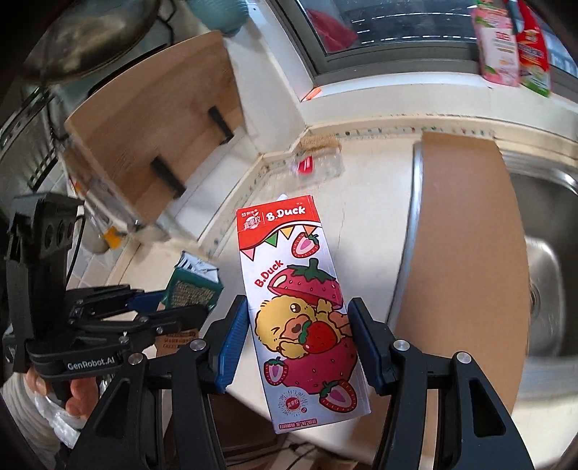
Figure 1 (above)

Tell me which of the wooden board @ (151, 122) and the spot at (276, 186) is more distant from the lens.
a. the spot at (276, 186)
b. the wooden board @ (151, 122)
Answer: a. the spot at (276, 186)
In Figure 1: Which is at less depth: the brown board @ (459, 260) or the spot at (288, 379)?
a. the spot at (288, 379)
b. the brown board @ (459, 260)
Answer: a. the spot at (288, 379)
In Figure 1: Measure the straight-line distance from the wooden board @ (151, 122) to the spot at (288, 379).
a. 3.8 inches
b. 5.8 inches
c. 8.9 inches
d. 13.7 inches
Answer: d. 13.7 inches
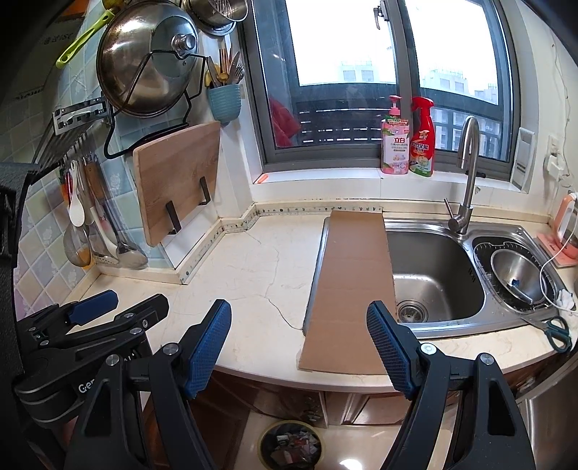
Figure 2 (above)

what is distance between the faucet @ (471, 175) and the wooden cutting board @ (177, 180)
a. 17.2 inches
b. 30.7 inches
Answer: b. 30.7 inches
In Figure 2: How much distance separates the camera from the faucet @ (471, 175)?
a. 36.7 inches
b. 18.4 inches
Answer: b. 18.4 inches
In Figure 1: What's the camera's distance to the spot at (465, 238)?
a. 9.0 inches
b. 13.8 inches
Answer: a. 9.0 inches
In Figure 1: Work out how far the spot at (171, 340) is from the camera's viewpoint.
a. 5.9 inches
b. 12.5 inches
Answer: a. 5.9 inches
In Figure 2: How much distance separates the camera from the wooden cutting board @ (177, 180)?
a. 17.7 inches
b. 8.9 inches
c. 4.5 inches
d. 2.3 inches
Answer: a. 17.7 inches
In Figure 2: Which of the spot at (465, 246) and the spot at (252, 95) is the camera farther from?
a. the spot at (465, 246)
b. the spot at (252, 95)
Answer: b. the spot at (252, 95)
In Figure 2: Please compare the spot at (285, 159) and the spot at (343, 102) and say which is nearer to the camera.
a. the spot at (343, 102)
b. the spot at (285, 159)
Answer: a. the spot at (343, 102)
